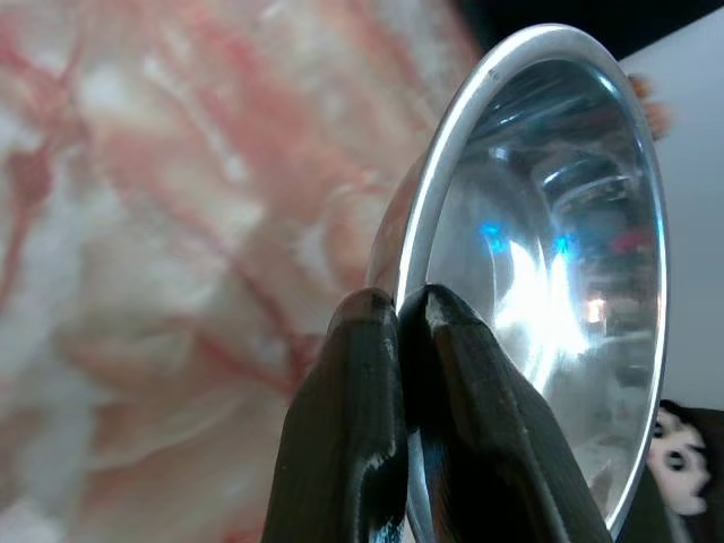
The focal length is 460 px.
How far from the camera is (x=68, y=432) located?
0.145m

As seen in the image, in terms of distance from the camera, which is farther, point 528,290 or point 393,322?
point 528,290

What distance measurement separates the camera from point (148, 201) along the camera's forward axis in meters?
0.193

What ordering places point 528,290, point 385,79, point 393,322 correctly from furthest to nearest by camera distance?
point 385,79, point 528,290, point 393,322

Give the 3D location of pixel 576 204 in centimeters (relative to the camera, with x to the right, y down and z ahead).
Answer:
(8.8, -3.0, 19.5)

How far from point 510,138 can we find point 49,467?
184 mm

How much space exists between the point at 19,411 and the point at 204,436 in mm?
63

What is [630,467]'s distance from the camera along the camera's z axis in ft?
0.601

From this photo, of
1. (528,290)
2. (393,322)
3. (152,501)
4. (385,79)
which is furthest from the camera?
(385,79)

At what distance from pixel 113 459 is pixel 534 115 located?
0.183 metres

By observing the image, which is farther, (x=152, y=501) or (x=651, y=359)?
(x=651, y=359)

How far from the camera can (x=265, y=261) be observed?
0.234 meters

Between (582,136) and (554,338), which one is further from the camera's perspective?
(554,338)

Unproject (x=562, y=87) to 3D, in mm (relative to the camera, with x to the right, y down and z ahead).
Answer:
(62, -60, 145)

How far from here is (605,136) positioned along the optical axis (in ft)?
0.563

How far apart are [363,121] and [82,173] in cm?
23.1

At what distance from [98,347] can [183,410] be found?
3.9 cm

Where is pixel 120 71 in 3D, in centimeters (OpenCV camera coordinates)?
(-10.9, -9.0, 20.1)

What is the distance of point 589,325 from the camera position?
207 millimetres

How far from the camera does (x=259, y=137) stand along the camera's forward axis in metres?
0.259

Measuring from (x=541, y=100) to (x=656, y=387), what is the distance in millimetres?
133

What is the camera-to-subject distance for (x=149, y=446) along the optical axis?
0.536 ft

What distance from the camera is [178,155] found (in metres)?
0.212
